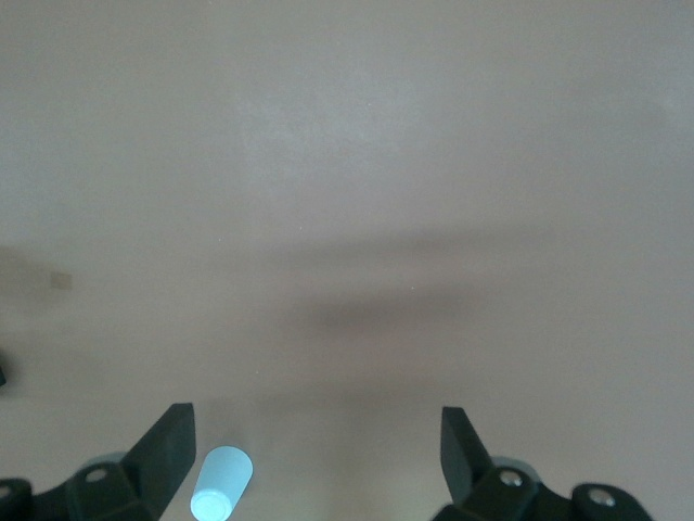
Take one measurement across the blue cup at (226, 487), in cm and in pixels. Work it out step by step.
True span ≈ 6.7 cm
Opposite edges: (198, 477), (243, 493)
Apparent span = √((243 - 198)² + (493 - 477)²) = 48 px
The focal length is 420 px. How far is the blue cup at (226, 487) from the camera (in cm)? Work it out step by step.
Distance = focal length · true span / apparent span = 420 · 6.7 / 48 = 58.6 cm
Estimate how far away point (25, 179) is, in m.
0.557
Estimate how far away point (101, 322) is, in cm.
59.9
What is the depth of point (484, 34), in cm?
51.7
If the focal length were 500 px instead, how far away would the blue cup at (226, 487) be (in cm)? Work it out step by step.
Distance = focal length · true span / apparent span = 500 · 6.7 / 48 = 69.8 cm
